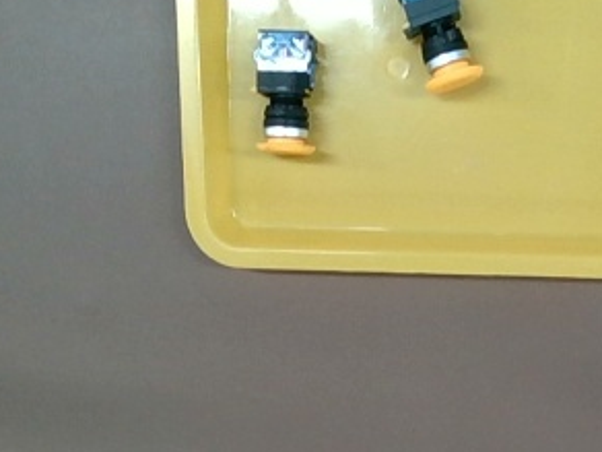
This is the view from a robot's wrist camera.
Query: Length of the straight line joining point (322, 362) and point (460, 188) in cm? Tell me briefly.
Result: Best guess: 15.7 cm.
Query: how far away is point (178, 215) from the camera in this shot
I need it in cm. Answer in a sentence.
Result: The depth is 58.5 cm.
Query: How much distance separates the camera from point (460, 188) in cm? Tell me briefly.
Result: 54.1 cm, roughly.
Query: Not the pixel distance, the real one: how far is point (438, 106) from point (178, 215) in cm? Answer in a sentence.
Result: The distance is about 19.6 cm.
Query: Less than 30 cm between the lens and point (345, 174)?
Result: no
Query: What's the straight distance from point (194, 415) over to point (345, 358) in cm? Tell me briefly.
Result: Looks like 12.3 cm.
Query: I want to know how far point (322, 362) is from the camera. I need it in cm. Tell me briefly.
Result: 57.2 cm from the camera.
